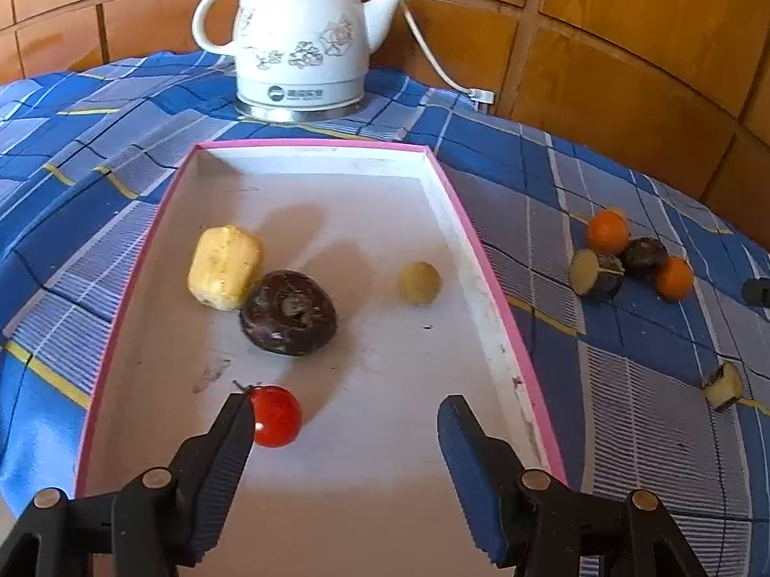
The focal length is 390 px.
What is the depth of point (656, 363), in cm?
21.2
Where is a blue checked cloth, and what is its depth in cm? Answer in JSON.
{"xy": [29, 209], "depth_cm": 25.5}
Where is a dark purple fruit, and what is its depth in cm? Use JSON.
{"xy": [290, 313], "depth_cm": 17.7}
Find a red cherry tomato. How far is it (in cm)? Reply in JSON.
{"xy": [275, 415], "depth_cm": 14.5}
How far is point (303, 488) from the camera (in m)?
0.148
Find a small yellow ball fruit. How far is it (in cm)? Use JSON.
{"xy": [419, 284], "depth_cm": 20.5}
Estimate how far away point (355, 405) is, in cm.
17.5
